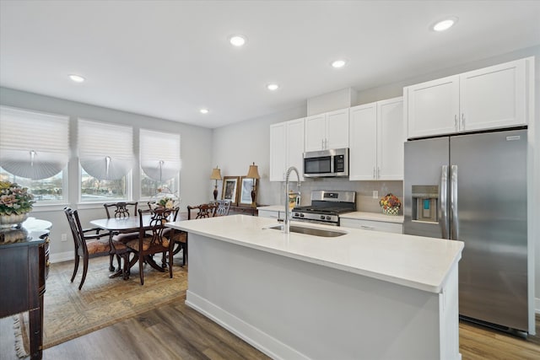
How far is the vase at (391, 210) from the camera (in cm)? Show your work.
Edge pixels: (382, 210), (399, 211)
Actual size ≈ 21.5 cm
Size in the image = sqrt((399 - 382)^2 + (211 - 210)^2) = 17 px
Focal length ≈ 250 px
Distance = focal length * actual size / size in the image = 250 * 21.5 / 17 = 316.2 cm
